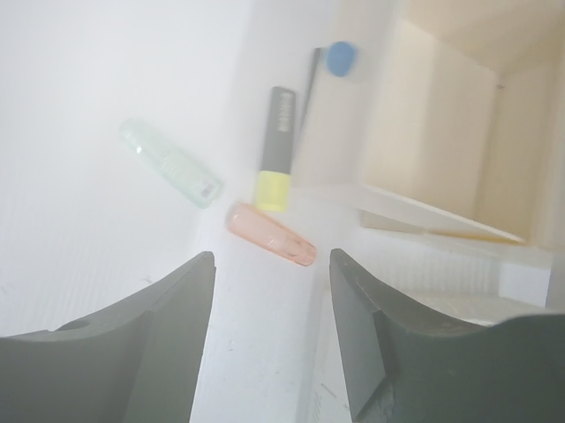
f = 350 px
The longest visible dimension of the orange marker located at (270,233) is 9 centimetres.
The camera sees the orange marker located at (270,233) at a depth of 29 centimetres.
